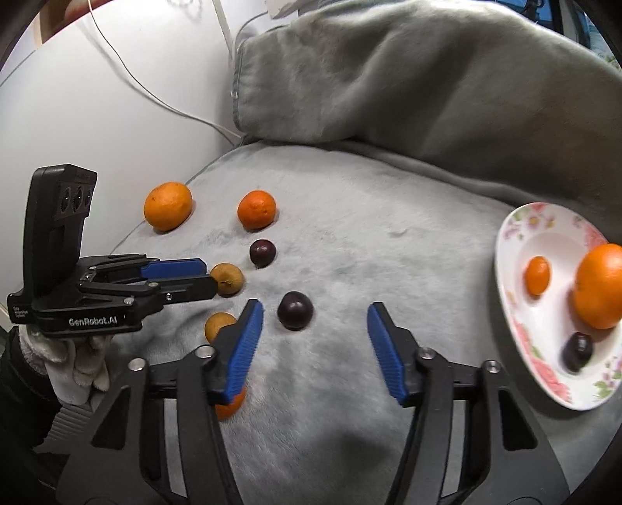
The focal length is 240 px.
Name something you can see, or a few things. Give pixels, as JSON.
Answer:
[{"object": "small orange fruit", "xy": [537, 275]}, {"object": "orange-coloured fruit", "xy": [231, 406]}]

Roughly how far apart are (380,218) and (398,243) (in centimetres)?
3.4

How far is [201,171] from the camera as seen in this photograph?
14.38 inches

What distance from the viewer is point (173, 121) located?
30.1cm

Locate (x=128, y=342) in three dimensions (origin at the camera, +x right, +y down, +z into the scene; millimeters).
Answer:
(-179, 95, 166)

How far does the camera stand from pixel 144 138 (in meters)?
0.275

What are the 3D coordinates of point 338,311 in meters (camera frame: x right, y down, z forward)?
(0.018, 0.045, 0.159)

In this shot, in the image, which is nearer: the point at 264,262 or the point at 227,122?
the point at 264,262

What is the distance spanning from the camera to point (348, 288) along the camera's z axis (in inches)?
6.67

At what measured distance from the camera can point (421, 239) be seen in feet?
0.599

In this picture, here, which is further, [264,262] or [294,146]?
[294,146]

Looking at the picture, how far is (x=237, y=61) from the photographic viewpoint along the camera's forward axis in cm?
28.5

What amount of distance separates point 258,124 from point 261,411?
363mm

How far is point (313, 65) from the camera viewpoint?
9.25 inches

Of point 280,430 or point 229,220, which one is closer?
point 280,430

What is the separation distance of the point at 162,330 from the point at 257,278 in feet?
0.332

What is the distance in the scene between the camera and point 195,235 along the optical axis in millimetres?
251

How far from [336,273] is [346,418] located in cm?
10.6
